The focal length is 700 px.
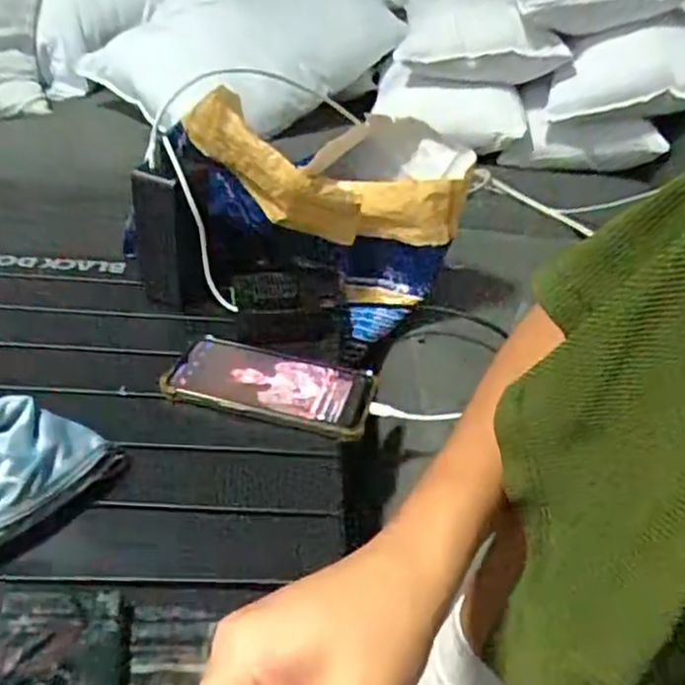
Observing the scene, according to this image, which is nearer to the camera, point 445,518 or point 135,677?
point 445,518

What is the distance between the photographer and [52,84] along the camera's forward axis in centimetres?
131.2

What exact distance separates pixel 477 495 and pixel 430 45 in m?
1.050

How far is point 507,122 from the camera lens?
125.4 centimetres

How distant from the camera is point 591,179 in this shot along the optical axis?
4.079 ft

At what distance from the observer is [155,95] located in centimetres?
138.1

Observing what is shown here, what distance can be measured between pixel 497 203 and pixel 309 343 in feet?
1.632

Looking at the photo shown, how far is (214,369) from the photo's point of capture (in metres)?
0.585

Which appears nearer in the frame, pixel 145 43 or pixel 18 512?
pixel 18 512

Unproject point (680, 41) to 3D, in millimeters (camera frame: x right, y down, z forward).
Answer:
(521, -463, 1085)

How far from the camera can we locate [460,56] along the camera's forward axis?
44.80 inches

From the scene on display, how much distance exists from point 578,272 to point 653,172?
3.616ft

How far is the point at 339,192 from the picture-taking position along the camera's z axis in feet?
2.167

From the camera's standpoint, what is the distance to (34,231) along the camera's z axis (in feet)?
3.483

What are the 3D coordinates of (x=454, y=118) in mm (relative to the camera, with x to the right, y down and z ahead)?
(199, -397, 1253)

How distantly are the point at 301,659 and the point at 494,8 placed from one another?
1144 mm

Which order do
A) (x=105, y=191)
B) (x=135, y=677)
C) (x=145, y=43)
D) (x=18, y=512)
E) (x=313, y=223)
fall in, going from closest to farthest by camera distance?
(x=135, y=677), (x=18, y=512), (x=313, y=223), (x=105, y=191), (x=145, y=43)

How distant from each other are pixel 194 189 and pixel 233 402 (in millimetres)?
230

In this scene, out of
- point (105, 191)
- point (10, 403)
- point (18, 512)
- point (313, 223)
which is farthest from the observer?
point (105, 191)

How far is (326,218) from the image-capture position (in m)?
0.681

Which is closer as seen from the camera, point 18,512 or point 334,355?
point 18,512

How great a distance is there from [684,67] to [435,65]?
385mm

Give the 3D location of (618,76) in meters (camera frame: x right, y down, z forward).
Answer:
(0.435, -0.419, 1.110)
